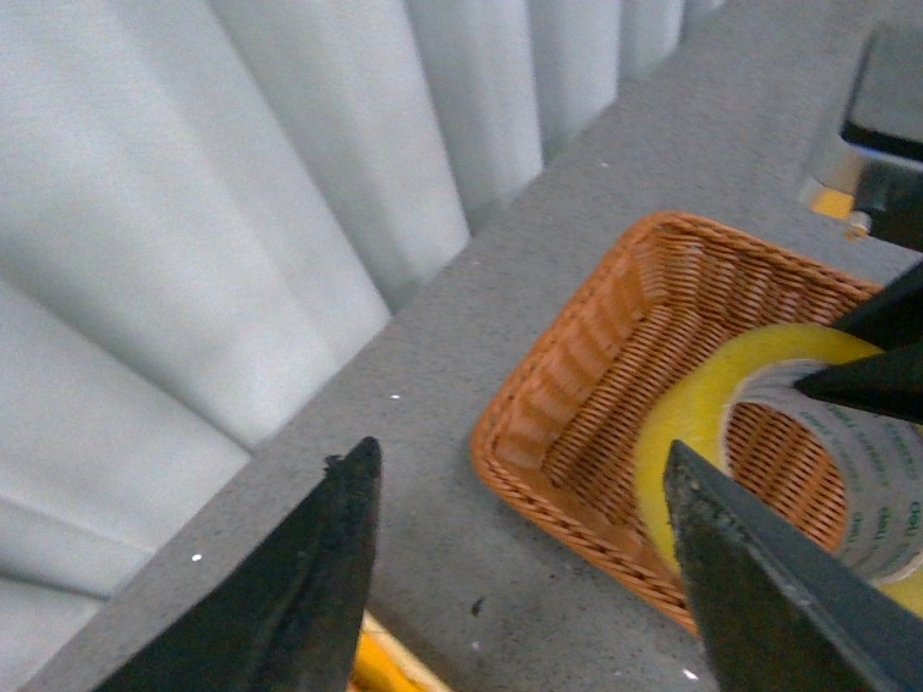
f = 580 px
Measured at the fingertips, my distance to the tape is 16.2 centimeters.
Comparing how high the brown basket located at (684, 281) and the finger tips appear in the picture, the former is higher.
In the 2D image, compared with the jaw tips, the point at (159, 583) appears lower.
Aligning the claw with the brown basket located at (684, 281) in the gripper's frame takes 15.4 centimeters right and 9.8 centimeters down.
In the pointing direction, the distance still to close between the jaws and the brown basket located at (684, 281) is 31.2 centimeters.
